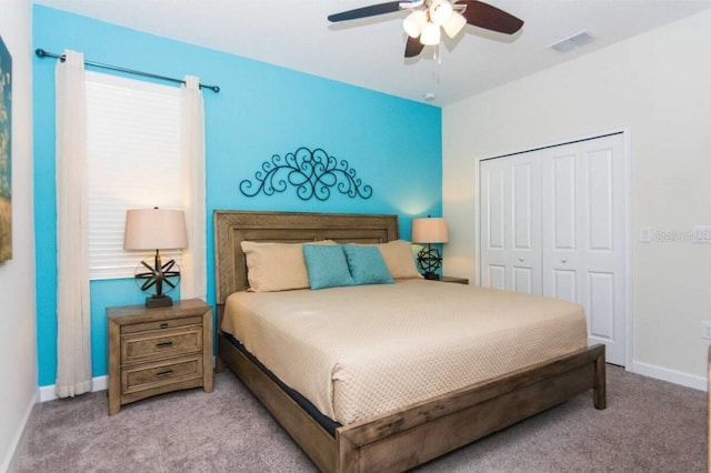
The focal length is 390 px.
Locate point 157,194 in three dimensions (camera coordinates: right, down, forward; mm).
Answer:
(-1547, -325, 3018)

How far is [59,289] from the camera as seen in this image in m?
2.60

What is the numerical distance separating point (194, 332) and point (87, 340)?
0.75 meters

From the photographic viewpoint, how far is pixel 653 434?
2.11 meters

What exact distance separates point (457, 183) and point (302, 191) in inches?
76.7

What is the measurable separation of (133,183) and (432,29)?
2374mm

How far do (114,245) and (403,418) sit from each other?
2.44 meters

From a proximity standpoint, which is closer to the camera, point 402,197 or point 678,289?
point 678,289

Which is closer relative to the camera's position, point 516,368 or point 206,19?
point 516,368

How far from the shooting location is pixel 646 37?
9.84 feet

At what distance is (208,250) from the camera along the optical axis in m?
3.26

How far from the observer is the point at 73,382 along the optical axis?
261 centimetres

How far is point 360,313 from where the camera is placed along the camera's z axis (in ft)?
7.12

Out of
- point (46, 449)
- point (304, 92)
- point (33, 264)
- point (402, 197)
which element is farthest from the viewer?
point (402, 197)

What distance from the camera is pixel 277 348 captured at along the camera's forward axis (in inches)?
80.4

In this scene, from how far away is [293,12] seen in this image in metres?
2.72

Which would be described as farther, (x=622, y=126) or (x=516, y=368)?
(x=622, y=126)

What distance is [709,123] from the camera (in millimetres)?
2697

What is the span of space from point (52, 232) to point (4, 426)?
1359 mm

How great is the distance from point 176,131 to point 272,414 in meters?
2.30

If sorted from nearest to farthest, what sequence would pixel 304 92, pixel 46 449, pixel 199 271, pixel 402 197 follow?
pixel 46 449 < pixel 199 271 < pixel 304 92 < pixel 402 197

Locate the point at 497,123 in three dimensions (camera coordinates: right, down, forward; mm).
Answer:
(1525, -1214, 4164)

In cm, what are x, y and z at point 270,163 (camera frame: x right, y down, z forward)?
(-79, -67, 358)
